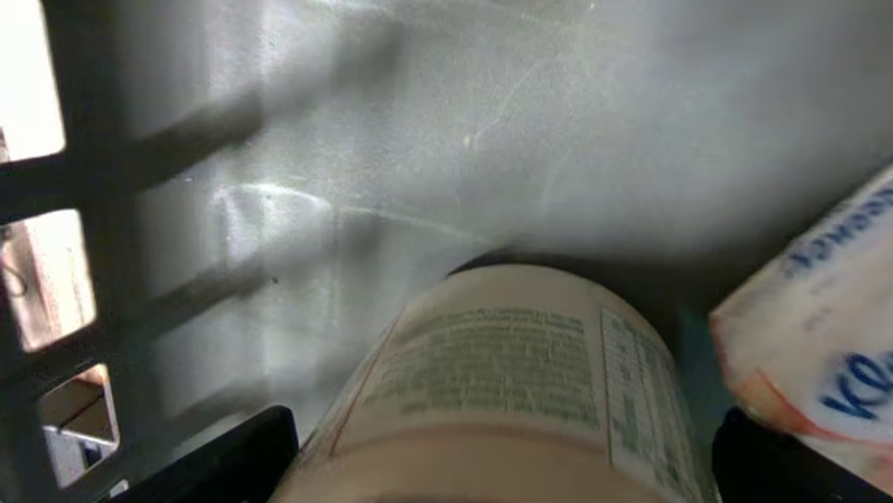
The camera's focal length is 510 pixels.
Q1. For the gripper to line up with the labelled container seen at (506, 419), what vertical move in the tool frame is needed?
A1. 2.5 cm up relative to the gripper axis.

